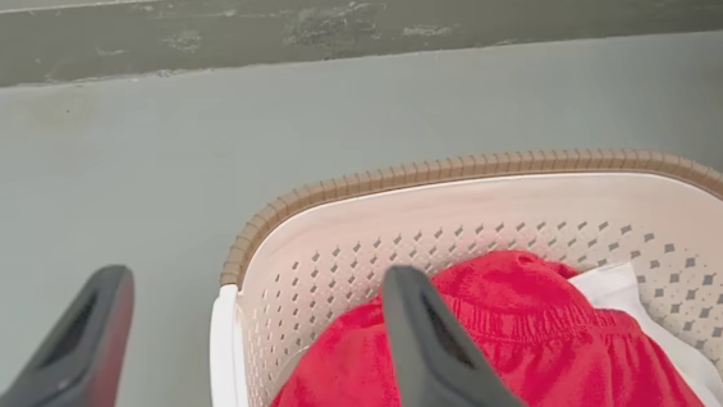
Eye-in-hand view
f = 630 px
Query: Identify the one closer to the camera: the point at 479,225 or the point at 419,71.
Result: point at 479,225
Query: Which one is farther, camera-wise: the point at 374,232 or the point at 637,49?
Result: point at 637,49
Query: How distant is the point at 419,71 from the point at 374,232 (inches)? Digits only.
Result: 11.2
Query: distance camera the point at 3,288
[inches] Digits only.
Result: 16.1
